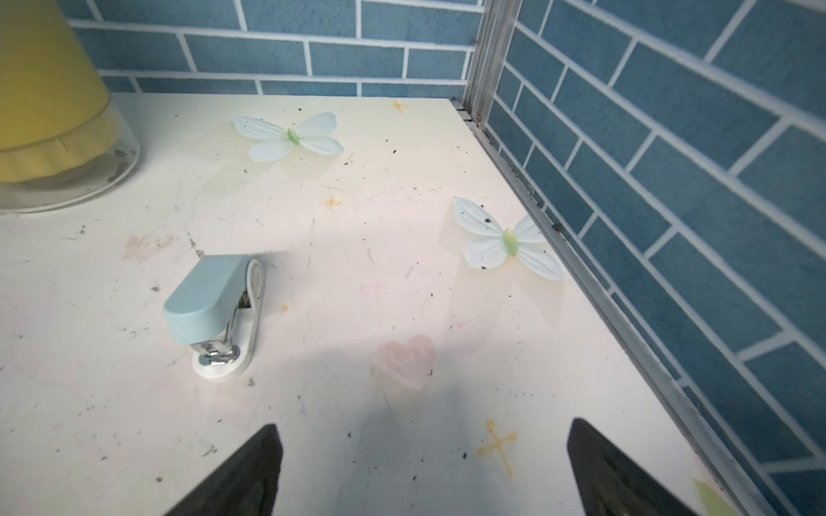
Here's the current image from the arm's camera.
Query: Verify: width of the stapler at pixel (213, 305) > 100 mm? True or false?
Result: False.
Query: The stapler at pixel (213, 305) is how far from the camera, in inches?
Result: 5.2 in.
